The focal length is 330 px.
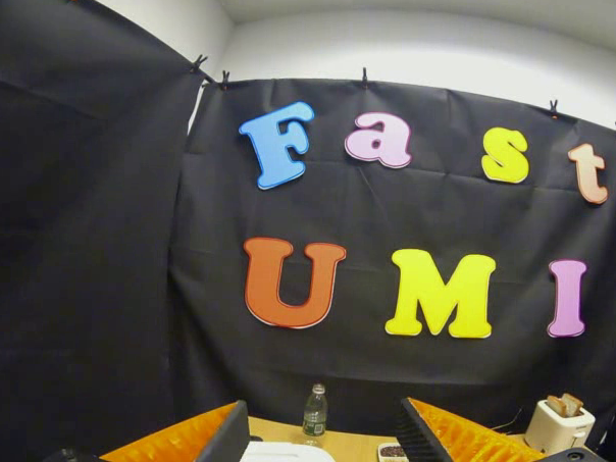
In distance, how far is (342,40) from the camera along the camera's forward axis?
5.265 ft

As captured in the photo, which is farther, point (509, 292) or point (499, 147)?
point (499, 147)

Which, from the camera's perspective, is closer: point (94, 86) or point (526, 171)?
point (94, 86)

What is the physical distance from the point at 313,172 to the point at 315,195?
3.45 inches

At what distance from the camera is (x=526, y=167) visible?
0.920m

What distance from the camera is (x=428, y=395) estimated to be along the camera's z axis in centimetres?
81.2

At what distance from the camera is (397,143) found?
3.323 feet

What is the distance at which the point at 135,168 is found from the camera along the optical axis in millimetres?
864

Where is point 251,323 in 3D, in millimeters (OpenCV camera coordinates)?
(-177, 317, 944)

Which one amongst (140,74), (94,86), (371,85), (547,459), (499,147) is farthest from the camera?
(371,85)

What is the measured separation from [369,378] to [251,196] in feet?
2.461

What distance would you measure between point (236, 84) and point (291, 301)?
0.972 metres

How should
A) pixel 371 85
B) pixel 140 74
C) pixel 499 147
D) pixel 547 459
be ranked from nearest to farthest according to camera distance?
pixel 547 459, pixel 140 74, pixel 499 147, pixel 371 85

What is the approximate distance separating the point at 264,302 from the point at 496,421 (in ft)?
2.848

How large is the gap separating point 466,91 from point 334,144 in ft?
2.052

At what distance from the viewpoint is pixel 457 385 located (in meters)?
0.803

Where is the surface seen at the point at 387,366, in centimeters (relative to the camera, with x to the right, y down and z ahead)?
(23.0, 45.2, 86.0)

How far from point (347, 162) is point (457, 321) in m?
0.664

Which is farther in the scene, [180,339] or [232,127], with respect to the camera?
[232,127]

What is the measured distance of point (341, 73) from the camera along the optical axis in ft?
4.043

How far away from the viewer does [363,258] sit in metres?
0.956

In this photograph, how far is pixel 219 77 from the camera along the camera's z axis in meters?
1.306

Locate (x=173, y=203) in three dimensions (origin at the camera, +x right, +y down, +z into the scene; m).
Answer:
(-0.440, -0.110, 1.004)
